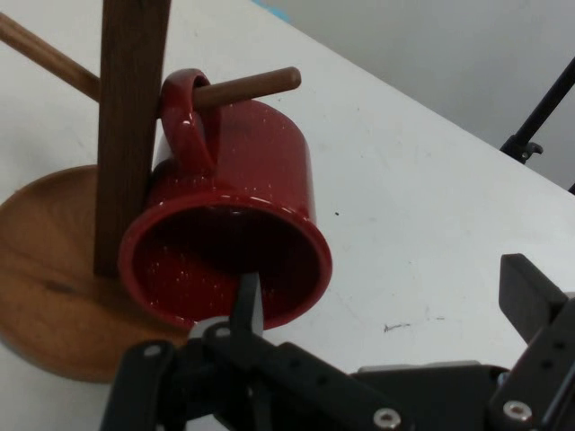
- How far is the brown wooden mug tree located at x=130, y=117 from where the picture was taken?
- The brown wooden mug tree located at x=130, y=117 sits about 228 millimetres away.
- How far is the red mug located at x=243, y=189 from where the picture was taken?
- The red mug located at x=243, y=189 sits about 231 millimetres away.
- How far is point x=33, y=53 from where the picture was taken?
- Point x=33, y=53 sits about 215 millimetres away.
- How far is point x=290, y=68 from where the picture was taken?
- Point x=290, y=68 sits about 223 millimetres away.
